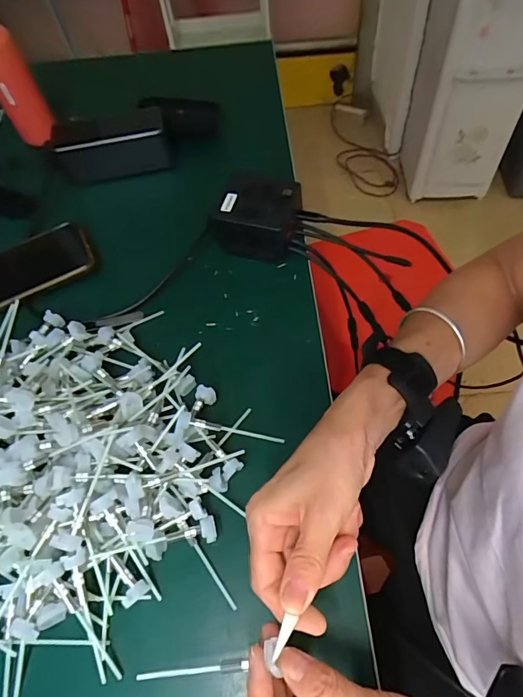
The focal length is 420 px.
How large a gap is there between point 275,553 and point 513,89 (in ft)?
5.466

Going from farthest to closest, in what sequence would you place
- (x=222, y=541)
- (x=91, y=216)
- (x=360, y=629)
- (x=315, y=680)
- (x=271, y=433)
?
(x=91, y=216), (x=271, y=433), (x=222, y=541), (x=360, y=629), (x=315, y=680)

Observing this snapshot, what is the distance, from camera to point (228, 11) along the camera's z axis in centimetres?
187.5

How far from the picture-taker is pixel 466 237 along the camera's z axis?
1746 mm

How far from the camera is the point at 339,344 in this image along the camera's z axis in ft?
2.402

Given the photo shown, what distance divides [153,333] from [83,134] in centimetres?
30.5

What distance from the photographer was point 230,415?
1.203 ft

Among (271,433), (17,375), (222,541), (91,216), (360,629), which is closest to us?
(360,629)

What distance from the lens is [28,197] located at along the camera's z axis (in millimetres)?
545

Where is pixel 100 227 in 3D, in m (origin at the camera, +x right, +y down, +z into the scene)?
(-0.214, -0.160, 0.598)

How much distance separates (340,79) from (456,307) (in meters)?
2.398

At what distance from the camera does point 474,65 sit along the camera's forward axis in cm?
125.7

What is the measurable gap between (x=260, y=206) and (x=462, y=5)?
119.4 centimetres

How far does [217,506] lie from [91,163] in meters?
0.439

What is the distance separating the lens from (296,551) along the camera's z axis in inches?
9.28

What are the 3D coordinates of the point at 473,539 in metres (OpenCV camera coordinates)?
(0.166, 0.150, 0.307)

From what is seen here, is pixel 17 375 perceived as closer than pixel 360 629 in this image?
No

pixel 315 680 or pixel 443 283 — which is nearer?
pixel 315 680

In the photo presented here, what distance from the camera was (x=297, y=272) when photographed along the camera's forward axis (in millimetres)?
452

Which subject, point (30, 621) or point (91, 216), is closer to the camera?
point (30, 621)

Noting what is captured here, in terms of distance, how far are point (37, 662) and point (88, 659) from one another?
0.034 meters

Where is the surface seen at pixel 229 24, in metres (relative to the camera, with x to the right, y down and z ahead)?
(-0.127, -1.401, 1.953)

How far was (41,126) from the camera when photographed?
1.891 ft
